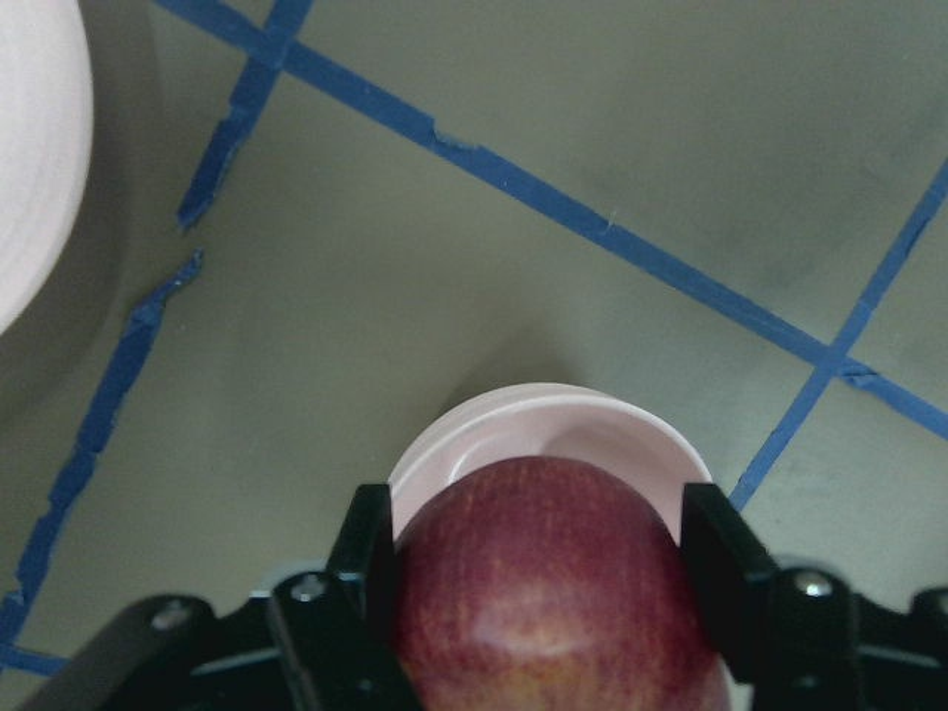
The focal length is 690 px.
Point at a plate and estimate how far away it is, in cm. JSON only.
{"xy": [45, 52], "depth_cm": 18.6}
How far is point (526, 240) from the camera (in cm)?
24.7
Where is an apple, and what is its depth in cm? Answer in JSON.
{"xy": [544, 599], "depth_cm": 14.1}
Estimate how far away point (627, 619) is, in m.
0.143
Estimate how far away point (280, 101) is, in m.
0.218
